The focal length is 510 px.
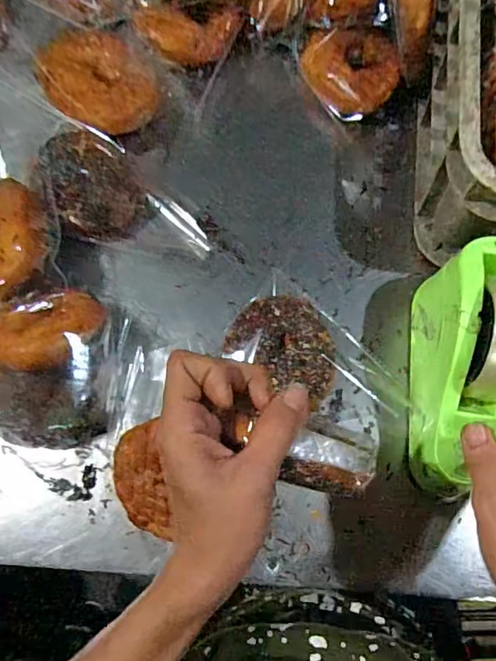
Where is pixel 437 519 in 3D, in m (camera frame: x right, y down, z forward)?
(0.172, 0.171, 0.429)

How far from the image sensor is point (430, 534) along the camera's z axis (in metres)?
0.428

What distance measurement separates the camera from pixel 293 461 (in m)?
0.272

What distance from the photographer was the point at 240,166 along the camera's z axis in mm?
554

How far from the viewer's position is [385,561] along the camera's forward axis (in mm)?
429

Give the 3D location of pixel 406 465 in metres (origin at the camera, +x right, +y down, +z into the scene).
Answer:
(0.147, 0.124, 0.447)

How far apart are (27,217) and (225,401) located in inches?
11.06

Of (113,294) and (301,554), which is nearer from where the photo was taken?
(301,554)

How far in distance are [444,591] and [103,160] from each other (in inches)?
19.69

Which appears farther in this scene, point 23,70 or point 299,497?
point 23,70

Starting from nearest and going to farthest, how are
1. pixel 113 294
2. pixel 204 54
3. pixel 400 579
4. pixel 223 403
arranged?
pixel 223 403
pixel 400 579
pixel 113 294
pixel 204 54

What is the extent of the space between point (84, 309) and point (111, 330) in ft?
0.086

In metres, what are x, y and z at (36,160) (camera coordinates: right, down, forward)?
(-0.182, -0.142, 0.507)

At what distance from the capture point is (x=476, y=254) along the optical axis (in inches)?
15.90

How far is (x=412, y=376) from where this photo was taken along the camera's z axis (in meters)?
0.464

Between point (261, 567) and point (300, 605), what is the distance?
2.46 inches

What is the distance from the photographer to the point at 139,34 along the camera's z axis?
55.2 centimetres

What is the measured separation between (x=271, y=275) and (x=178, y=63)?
0.220 meters

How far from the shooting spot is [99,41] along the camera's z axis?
0.546 meters

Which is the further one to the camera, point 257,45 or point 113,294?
point 257,45

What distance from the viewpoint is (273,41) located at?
560 millimetres

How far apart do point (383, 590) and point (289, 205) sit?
0.382 m

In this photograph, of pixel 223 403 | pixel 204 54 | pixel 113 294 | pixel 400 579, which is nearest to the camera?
pixel 223 403
